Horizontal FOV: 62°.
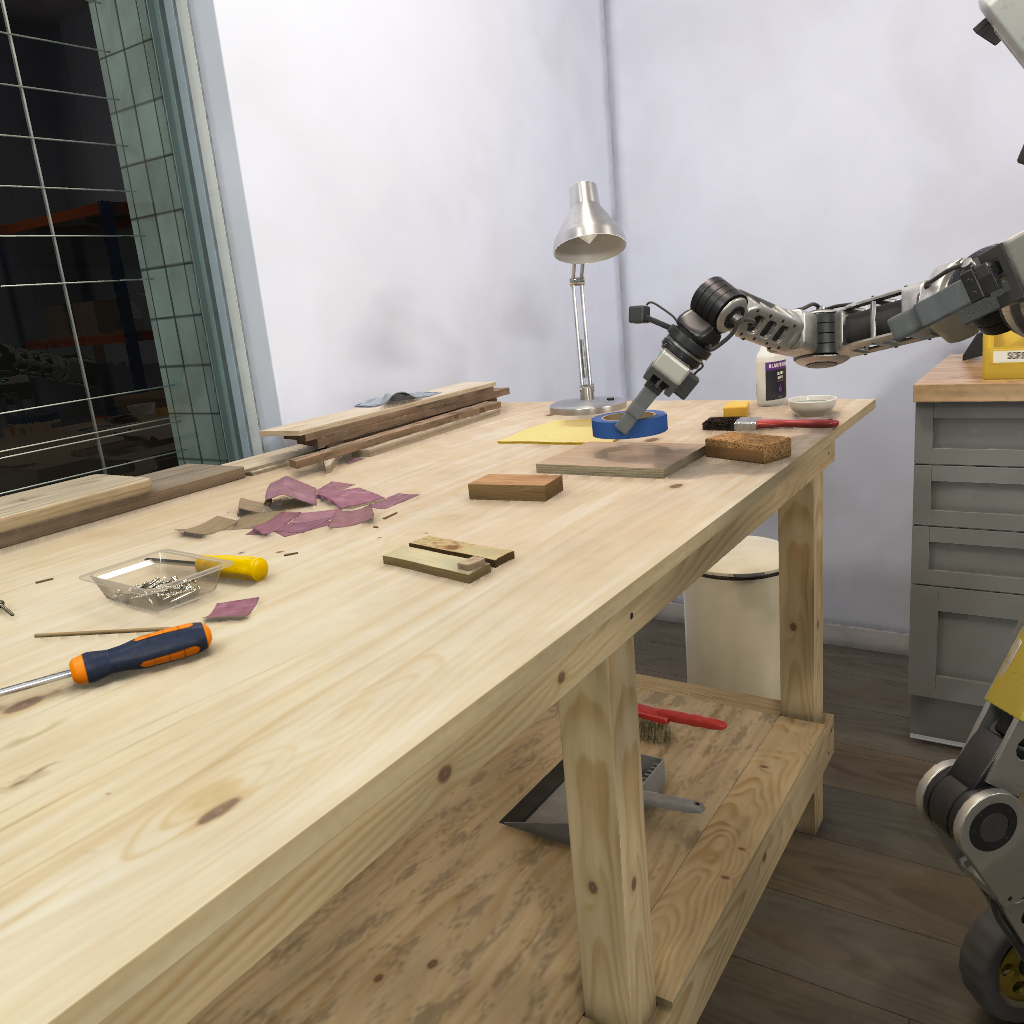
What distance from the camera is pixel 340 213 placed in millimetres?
1754

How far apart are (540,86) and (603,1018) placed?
7.237 feet

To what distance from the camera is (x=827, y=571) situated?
2.682 m

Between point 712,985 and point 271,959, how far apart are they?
64.9 cm

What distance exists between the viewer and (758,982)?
1470 millimetres

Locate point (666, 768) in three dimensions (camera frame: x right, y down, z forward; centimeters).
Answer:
(29.8, 49.5, 164.4)

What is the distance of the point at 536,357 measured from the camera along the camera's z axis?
2.413m

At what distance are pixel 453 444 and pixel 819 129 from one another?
60.83 inches

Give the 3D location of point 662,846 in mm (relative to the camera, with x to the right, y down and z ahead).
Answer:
(251, 558, 1421)

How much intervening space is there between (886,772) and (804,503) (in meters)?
0.809

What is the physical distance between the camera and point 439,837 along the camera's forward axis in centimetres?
150.1

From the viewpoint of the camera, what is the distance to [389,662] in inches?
26.22

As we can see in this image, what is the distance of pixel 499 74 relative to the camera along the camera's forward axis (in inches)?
85.84

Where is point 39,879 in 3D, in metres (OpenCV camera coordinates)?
(-0.245, 0.191, 0.442)

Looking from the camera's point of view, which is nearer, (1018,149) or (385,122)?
(385,122)

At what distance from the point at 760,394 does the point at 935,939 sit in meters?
1.044

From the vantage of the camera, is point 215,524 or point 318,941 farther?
point 318,941

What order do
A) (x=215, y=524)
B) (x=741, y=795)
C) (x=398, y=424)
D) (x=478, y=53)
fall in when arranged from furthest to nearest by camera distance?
(x=478, y=53)
(x=398, y=424)
(x=741, y=795)
(x=215, y=524)

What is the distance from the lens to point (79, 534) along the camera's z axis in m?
1.180

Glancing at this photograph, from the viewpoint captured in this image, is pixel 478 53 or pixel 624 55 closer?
pixel 478 53

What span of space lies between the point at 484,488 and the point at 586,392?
77.4 centimetres

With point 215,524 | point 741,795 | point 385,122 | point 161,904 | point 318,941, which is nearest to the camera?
point 161,904

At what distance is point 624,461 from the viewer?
1240 mm
